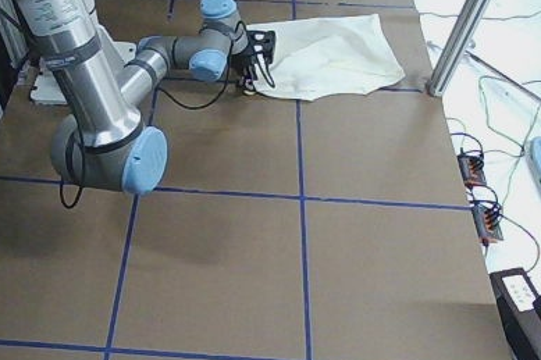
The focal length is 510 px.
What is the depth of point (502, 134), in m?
1.499
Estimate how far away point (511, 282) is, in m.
1.145
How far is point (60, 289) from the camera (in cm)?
109.0
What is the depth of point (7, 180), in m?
1.260
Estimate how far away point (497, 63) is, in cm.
167.8
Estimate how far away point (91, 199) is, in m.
1.228
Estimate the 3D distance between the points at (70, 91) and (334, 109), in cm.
85.4
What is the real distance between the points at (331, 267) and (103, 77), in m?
0.646
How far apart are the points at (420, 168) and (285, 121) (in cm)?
36.3
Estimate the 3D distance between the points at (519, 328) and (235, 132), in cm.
78.8
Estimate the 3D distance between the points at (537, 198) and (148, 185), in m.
1.095
